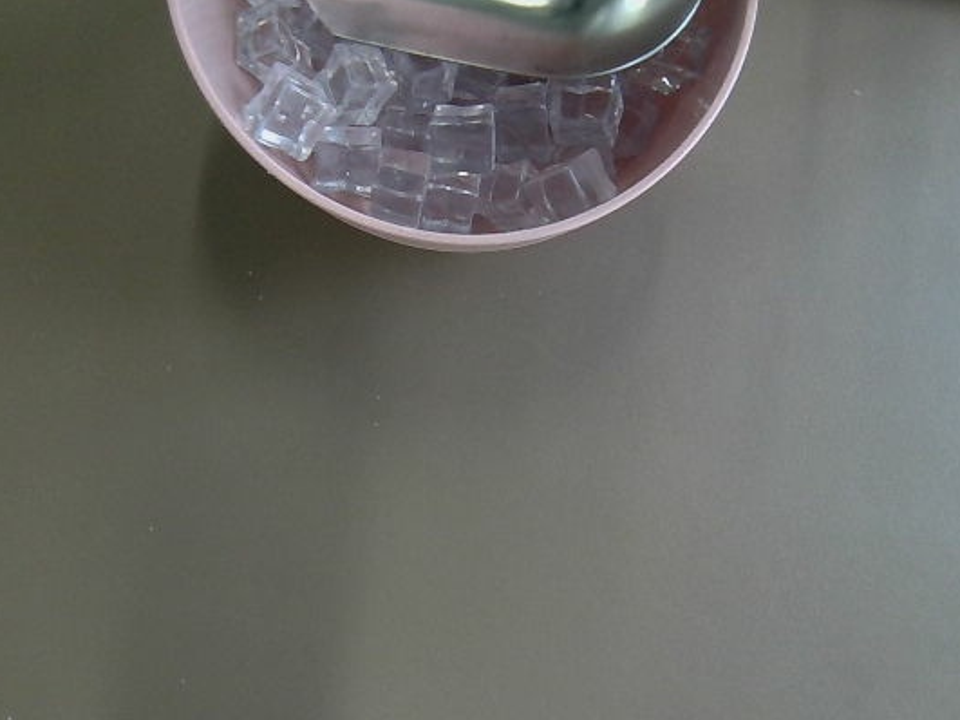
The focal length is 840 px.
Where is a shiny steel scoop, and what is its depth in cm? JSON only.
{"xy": [530, 28], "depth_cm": 29.4}
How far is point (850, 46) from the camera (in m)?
0.388
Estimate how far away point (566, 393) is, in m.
0.368
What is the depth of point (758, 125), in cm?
38.2
